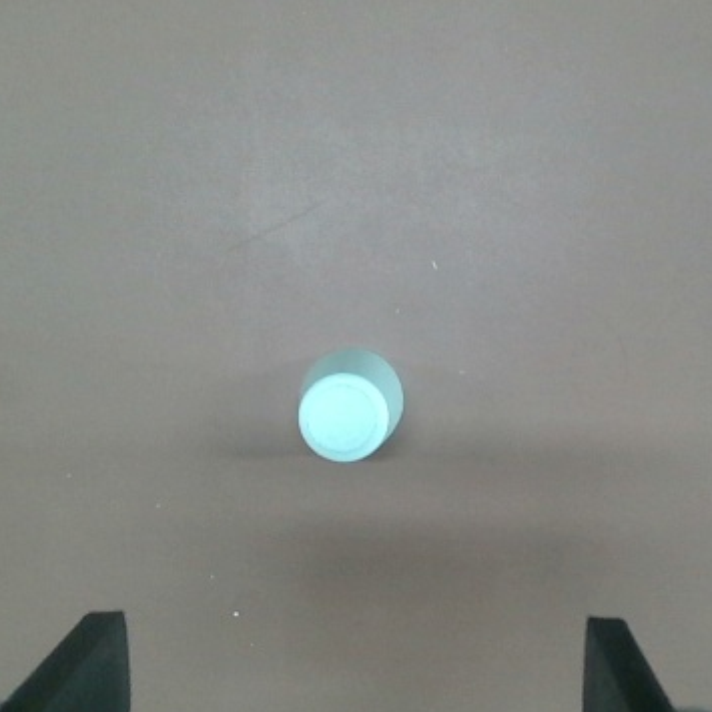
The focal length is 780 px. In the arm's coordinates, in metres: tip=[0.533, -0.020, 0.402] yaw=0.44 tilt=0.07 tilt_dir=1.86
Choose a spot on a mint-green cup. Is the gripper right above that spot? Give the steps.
Mint-green cup: at (347, 414)
Spot straight below the gripper: (389, 421)
Offset right in the image ≈ -0.026 m
Offset up in the image ≈ 0.007 m
Image right, in the arm's axes = (cos(yaw), sin(yaw)) = (cos(0.44), sin(0.44)) = (0.905, 0.426)
Image up, in the arm's axes = (-sin(yaw), cos(yaw)) = (-0.426, 0.905)
Move = offset right × image right + offset up × image up = -0.026 × (0.905, 0.426) + 0.007 × (-0.426, 0.905) = (-0.027, -0.005) m
Goal = tip + move = (0.533, -0.020) + (-0.027, -0.005) = (0.506, -0.025) m
Distance to move = √((-0.027)² + (-0.005)²) = 0.027 m
Lined up (within 0.02 m)? 0.027 ≥ 0.02, so no
